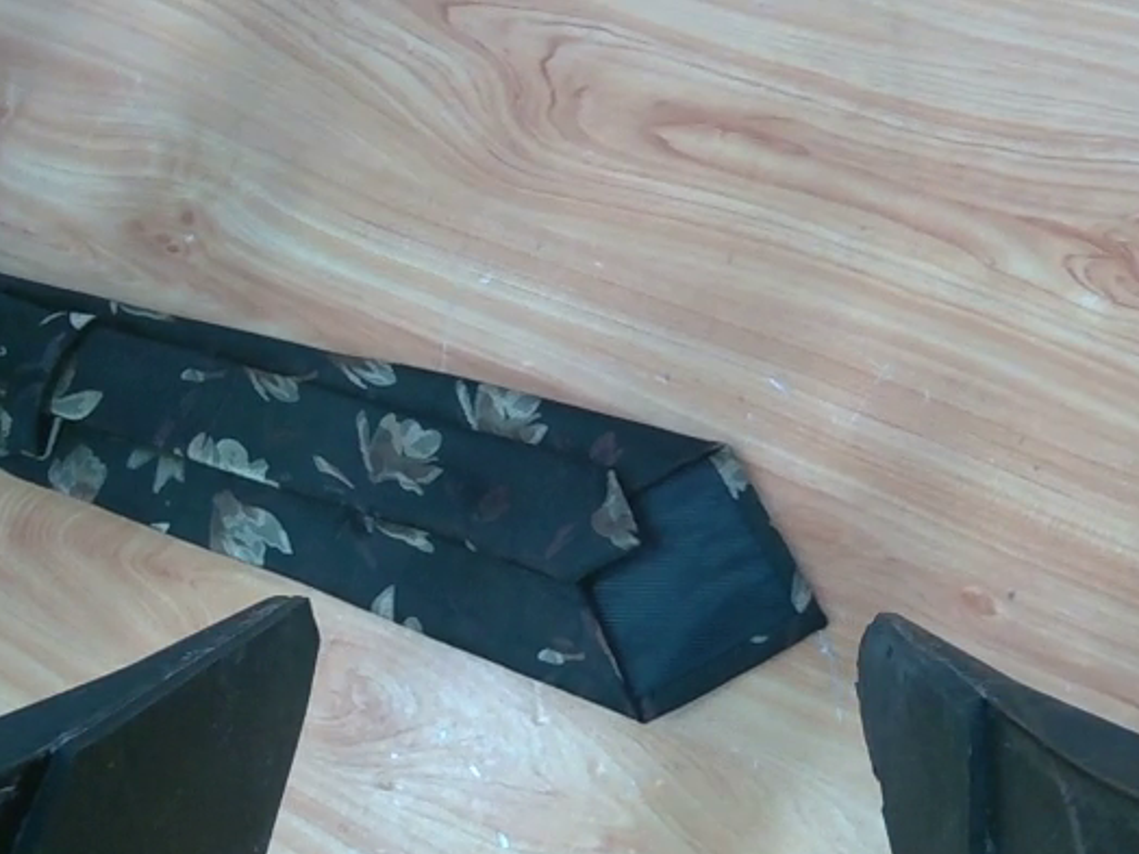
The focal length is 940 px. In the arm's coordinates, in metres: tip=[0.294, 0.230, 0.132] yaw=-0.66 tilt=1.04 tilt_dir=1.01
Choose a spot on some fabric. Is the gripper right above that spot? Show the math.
Fabric: at (533, 526)
Spot straight below the gripper: (666, 638)
Error right in the picture ≈ -0.035 m
Error up in the picture ≈ 0.031 m
Picture right, in the arm's axes = (cos(yaw), sin(yaw)) = (cos(-0.66), sin(-0.66)) = (0.790, -0.613)
Picture up, in the arm's axes = (-sin(yaw), cos(yaw)) = (0.613, 0.790)
Move = error right × picture right + error up × picture up = -0.035 × (0.790, -0.613) + 0.031 × (0.613, 0.790) = (-0.009, 0.046) m
Goal = tip + move = (0.294, 0.230) + (-0.009, 0.046) = (0.285, 0.276) m
Length of the move = √((-0.009)² + 0.046²) = 0.047 m
Lined up (within 0.02 m)? 0.047 ≥ 0.02, so no
